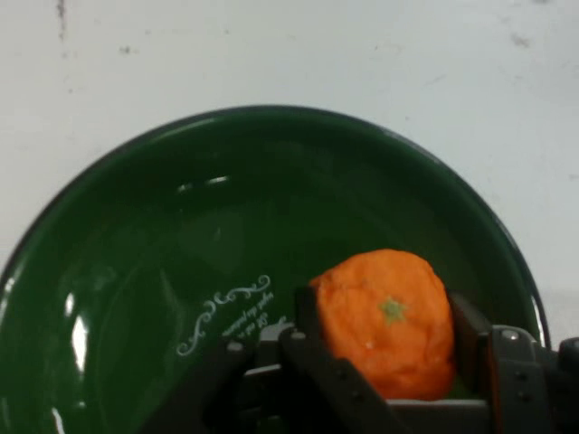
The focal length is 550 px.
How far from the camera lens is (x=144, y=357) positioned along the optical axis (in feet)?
0.760

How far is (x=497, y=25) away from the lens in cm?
33.4

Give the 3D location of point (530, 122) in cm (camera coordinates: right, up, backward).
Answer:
(13.1, 5.1, -30.0)

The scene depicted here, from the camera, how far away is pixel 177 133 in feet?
0.800

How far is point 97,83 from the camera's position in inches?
12.38

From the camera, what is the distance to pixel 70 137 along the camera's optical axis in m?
0.297

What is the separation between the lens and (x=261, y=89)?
0.312 metres

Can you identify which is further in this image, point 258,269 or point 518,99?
point 518,99

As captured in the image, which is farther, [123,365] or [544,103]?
[544,103]

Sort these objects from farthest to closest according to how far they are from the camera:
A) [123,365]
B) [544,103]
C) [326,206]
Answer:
[544,103] → [326,206] → [123,365]

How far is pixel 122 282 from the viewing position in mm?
241

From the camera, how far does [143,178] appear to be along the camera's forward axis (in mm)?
246

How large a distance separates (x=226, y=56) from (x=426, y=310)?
219mm

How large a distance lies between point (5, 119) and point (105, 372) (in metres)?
0.161

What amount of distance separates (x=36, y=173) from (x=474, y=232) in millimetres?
218

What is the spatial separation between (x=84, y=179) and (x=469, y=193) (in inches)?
6.41

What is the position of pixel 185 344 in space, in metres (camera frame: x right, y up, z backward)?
(-0.045, -0.055, -0.235)

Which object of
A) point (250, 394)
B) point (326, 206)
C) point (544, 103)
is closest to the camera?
point (250, 394)

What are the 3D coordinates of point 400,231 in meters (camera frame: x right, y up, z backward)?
(0.051, -0.007, -0.252)

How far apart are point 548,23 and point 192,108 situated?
22.0 cm

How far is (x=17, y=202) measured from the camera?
278mm

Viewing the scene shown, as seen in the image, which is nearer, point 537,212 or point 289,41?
point 537,212

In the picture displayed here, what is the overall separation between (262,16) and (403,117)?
111 millimetres
